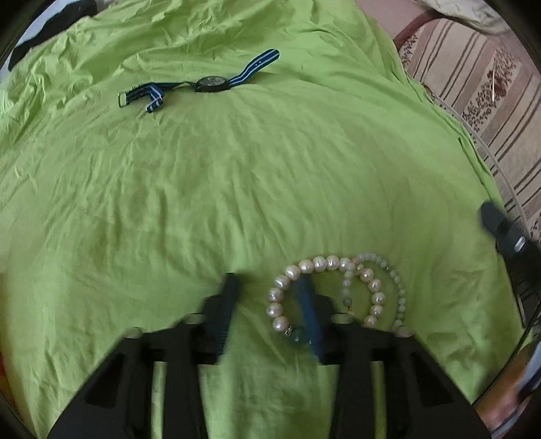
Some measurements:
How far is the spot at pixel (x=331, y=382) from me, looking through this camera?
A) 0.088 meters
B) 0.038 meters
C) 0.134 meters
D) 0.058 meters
A) 0.088 meters
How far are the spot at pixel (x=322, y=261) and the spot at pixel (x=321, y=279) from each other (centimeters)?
1.1 centimeters
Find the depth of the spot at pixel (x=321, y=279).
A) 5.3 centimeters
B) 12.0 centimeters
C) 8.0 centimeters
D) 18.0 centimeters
B) 12.0 centimeters
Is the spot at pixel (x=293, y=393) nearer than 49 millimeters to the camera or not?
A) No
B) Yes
A) No
